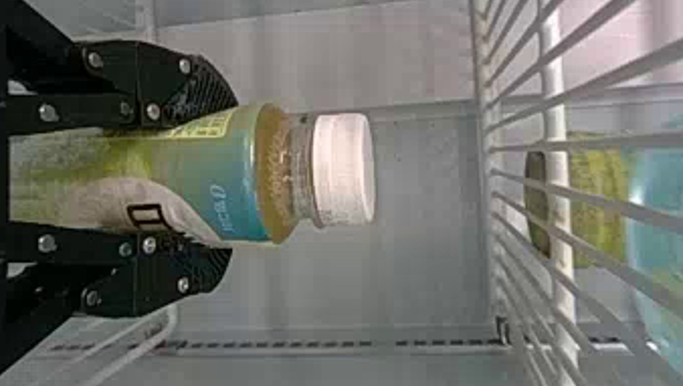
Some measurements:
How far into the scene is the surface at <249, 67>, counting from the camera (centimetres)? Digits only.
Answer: 37.1
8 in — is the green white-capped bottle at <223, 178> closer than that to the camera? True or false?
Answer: true
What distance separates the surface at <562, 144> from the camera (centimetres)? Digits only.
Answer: 15.5
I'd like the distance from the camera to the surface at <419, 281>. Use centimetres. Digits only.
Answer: 36.8
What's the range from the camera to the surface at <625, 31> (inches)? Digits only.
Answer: 12.2
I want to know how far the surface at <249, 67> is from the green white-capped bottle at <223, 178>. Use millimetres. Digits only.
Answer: 252
